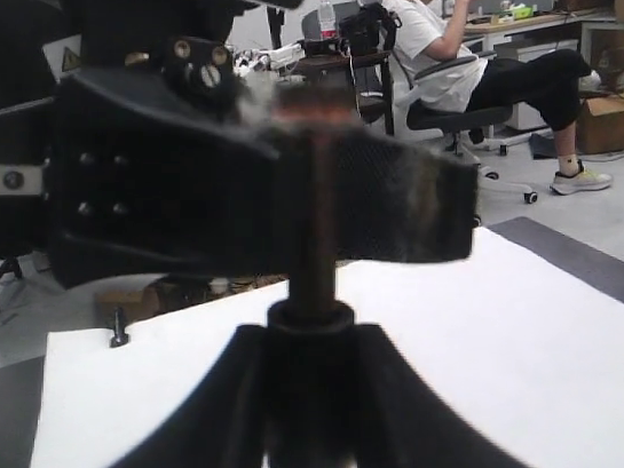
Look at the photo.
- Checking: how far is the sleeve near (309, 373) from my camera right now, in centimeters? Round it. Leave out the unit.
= 10
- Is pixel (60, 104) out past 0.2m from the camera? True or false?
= False
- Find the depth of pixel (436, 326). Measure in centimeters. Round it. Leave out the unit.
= 61
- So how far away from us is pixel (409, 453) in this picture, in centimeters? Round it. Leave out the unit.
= 7
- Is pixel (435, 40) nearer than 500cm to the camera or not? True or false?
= True
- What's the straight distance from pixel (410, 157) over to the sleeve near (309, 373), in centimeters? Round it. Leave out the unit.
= 5
